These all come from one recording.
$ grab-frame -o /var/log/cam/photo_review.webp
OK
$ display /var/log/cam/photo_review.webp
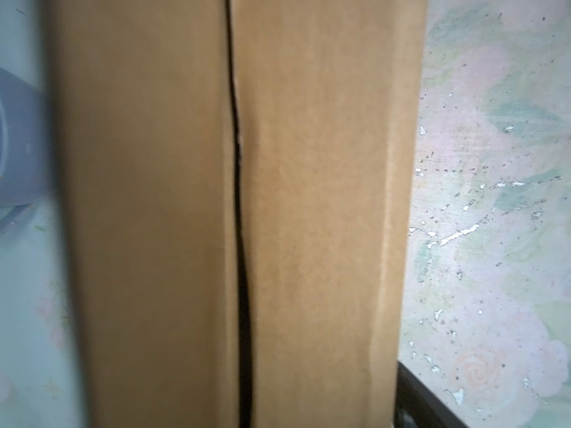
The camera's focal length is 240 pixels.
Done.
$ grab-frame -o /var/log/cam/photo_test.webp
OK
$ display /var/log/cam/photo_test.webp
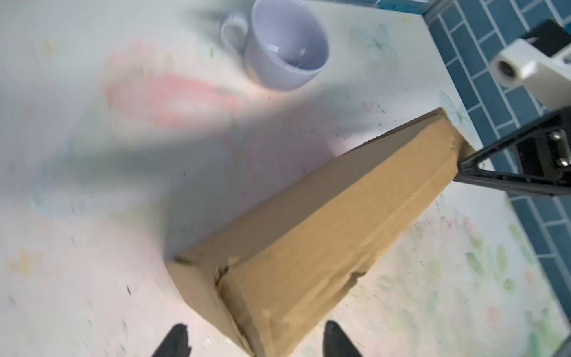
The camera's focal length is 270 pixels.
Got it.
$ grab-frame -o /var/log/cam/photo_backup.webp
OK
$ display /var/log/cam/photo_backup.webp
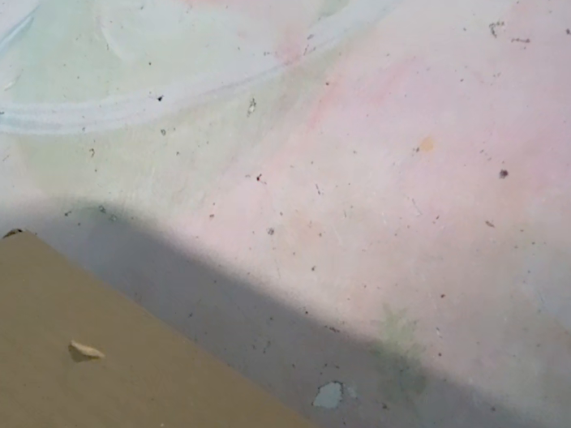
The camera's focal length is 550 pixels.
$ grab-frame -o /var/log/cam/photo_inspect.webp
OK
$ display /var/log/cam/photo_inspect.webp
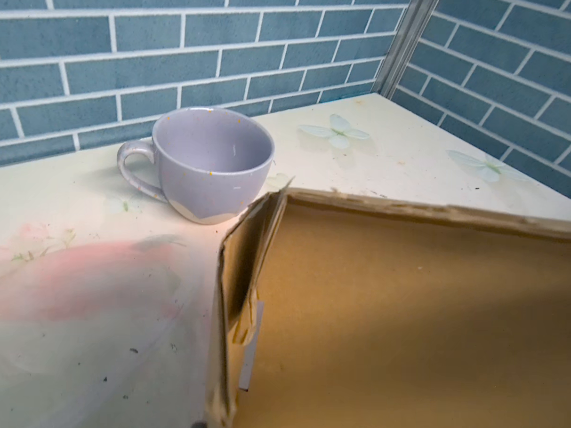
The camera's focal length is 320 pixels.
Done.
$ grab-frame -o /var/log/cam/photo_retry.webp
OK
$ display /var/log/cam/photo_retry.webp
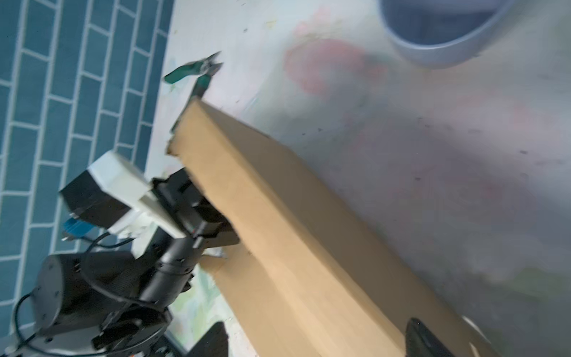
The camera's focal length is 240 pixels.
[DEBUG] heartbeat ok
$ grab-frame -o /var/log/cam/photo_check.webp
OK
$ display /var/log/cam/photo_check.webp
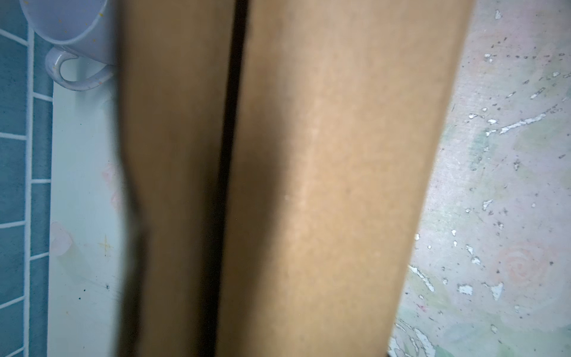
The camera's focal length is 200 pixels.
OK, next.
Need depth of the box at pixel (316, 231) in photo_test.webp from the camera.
17.8cm

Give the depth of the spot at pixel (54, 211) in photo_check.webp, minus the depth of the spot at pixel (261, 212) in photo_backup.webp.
5.9cm

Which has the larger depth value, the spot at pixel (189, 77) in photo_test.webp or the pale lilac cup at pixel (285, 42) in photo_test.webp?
the pale lilac cup at pixel (285, 42) in photo_test.webp

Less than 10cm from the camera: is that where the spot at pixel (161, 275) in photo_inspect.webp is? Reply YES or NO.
NO

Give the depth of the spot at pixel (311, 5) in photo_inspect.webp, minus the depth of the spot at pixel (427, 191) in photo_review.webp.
34.1cm

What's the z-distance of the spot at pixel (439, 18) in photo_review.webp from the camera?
19.7cm

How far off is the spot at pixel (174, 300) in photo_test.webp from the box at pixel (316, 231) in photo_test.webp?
18.2cm

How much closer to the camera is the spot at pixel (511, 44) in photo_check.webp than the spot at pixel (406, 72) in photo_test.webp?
43.5cm

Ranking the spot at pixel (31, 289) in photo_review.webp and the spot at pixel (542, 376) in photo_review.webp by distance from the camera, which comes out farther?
the spot at pixel (31, 289) in photo_review.webp

